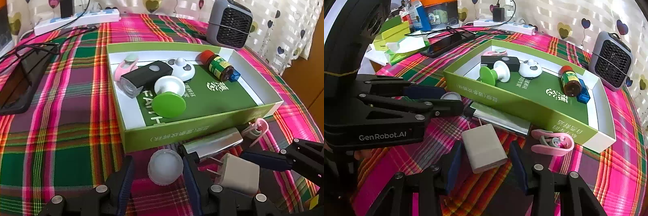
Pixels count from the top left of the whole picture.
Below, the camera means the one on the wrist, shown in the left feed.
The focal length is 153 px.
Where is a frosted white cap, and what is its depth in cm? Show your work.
Pixel: (165, 166)
Endpoints: (165, 148), (165, 185)
Apparent span = 185 - 148 = 37 px
Real span ~ 2.9 cm
Depth = focal length * real span / apparent span = 153 * 2.9 / 37 = 12.0 cm
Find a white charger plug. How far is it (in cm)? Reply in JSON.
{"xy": [238, 173], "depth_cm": 11.4}
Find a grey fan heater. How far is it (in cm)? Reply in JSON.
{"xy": [230, 23], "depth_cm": 27.2}
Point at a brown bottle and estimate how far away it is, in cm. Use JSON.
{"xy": [218, 65], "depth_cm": 21.1}
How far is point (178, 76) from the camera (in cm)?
19.6
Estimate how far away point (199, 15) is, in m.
0.482
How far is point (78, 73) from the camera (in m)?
0.189
